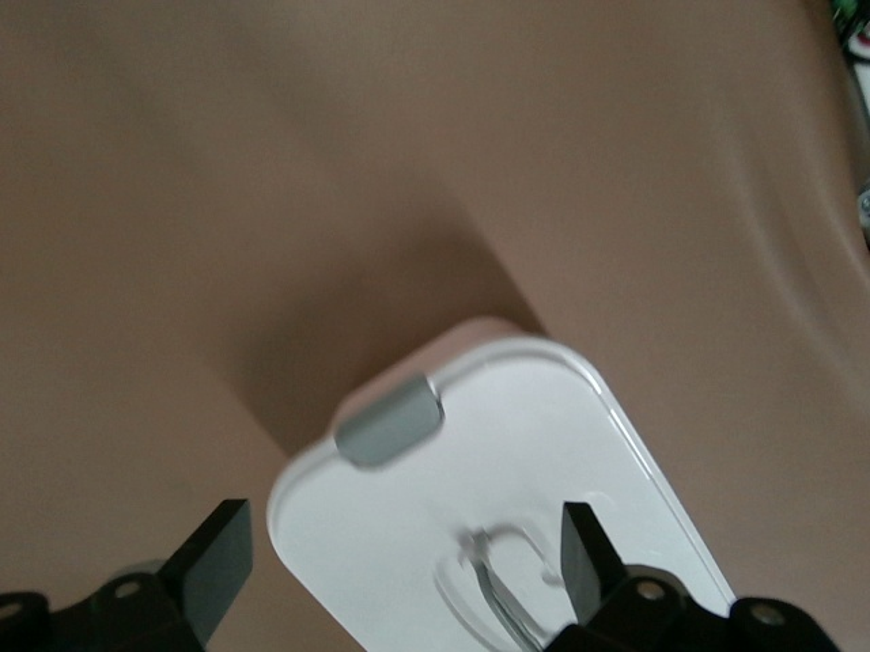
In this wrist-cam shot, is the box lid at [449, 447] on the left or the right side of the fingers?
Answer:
right
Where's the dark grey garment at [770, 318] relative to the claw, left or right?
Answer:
no dark grey garment visible
